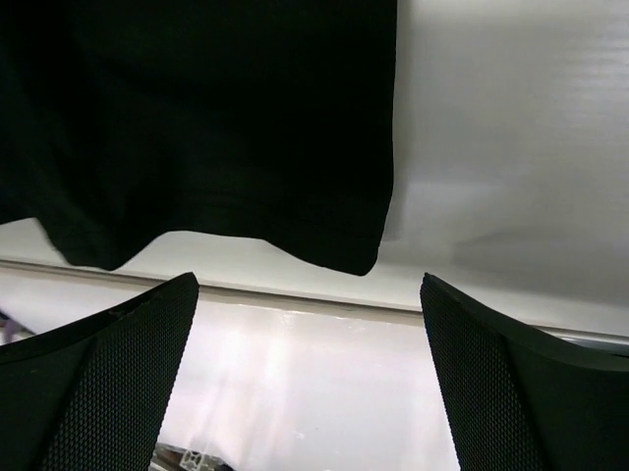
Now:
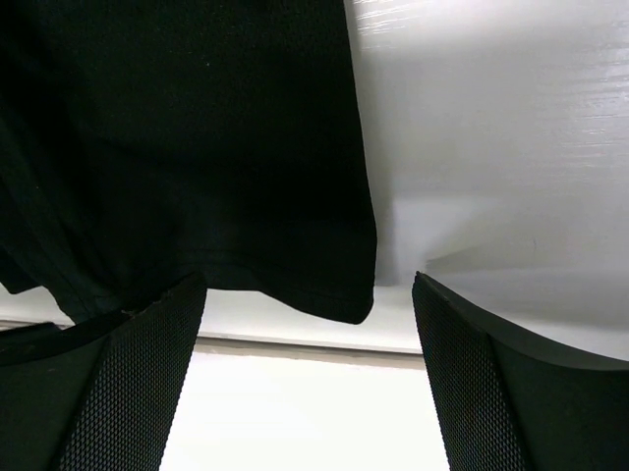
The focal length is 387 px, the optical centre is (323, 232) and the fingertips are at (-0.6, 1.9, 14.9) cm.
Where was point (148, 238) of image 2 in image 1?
[146, 175]
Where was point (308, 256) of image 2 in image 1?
[317, 205]
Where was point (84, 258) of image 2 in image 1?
[75, 191]
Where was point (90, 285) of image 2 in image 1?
[83, 219]
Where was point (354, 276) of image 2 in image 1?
[364, 228]
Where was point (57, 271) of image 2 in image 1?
[48, 202]
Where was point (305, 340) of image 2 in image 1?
[297, 291]
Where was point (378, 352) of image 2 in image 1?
[371, 308]
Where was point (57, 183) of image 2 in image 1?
[47, 105]
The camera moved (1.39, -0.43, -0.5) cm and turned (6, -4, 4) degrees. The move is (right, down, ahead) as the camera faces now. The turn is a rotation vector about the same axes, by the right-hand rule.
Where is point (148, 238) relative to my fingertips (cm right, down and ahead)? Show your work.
Match in image 1: (146, 175)
Lens distortion: small
Corrected for the turn = (146, 175) rotated by (-6, 4, -4) degrees = (177, 228)
Shift in x = 177 - 148 = 29 px
Pixels from centre = 177 - 323 = -146 px
Depth = (focal length × move right - pixels from centre × move ahead) / shift = (387 × 1.39 - (-146) × (-0.5)) / 29 = (537.93 - 73) / 29 = 464.93 / 29 = 16.0 cm
Right of the camera = (x - centre x) × depth / focal length = (148 - 323) × 16.0 / 387 = -7.2 cm
Down from the camera = (y - centre y) × depth / focal length = (238 - 232) × 16.0 / 387 = 0.2 cm
From the fingertips = (right, down, depth) - fingertips = (-7.2, 0.2, 16.0) - (-0.6, 1.9, 14.9) = (-6.6, -1.7, 1.1) cm
Would the fingertips close on that exact spot? no
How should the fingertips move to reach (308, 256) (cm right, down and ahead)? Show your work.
Match in image 1: (317, 205)
Lens distortion: small
Corrected for the turn = (317, 205) rotated by (-6, 4, -4) degrees = (344, 245)
Shift in x = 344 - 308 = 36 px
Pixels from centre = 344 - 323 = 21 px
Depth = (focal length × move right - pixels from centre × move ahead) / shift = (387 × 1.39 - 21 × (-0.5)) / 36 = (537.93 - (-10.5)) / 36 = 548.43 / 36 = 15.2 cm
Right of the camera = (x - centre x) × depth / focal length = (308 - 323) × 15.2 / 387 = -0.6 cm
Down from the camera = (y - centre y) × depth / focal length = (256 - 232) × 15.2 / 387 = 0.9 cm
From the fingertips = (right, down, depth) - fingertips = (-0.6, 0.9, 15.2) - (-0.6, 1.9, 14.9) = (0.0, -1.0, 0.3) cm
Would the fingertips close on that exact spot? maybe
